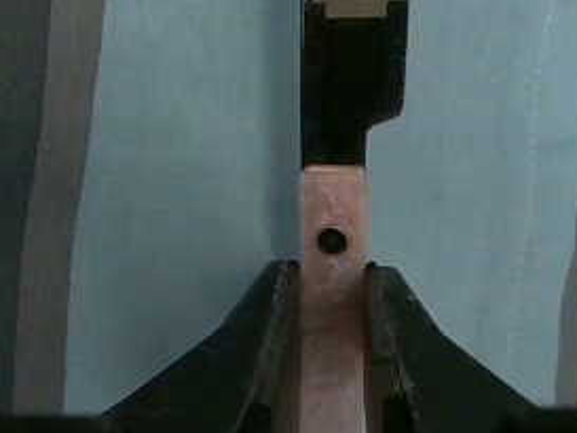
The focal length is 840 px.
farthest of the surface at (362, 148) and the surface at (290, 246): the surface at (290, 246)
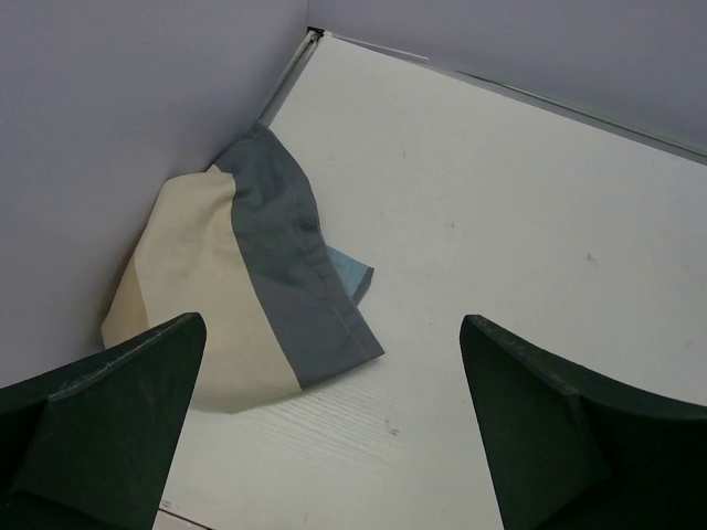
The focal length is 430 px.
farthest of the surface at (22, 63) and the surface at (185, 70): the surface at (185, 70)
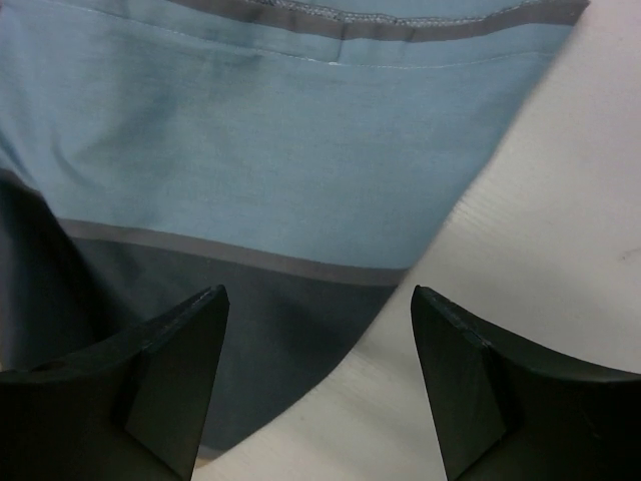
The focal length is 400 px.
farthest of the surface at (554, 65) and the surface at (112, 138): the surface at (112, 138)
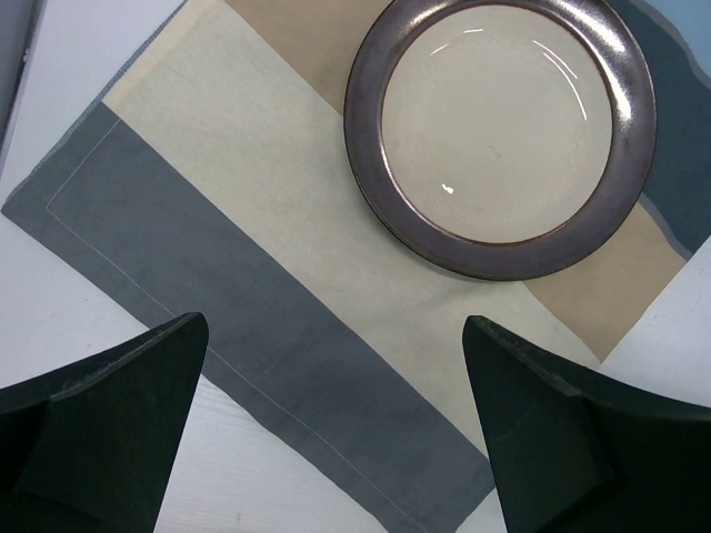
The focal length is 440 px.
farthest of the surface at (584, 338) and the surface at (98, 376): the surface at (584, 338)
